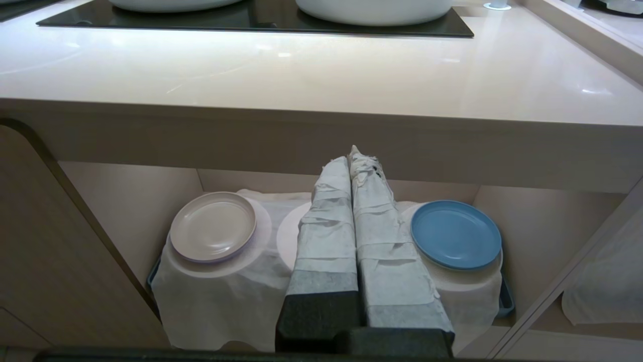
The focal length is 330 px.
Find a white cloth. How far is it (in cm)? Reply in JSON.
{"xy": [604, 295], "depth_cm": 67.6}
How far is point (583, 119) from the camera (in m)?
0.341
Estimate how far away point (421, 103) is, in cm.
36.7
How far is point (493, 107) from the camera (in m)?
0.359
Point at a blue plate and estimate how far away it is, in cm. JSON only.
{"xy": [456, 234], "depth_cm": 73.9}
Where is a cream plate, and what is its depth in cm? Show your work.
Position in the image: (215, 221)
Opposite edges: (181, 254), (245, 199)
Span in the image = sqrt((245 - 181)**2 + (254 - 199)**2) = 84 px
True span ~ 18.6 cm
Depth = focal length * true span / span in the image = 330 * 18.6 / 84 = 73.1 cm
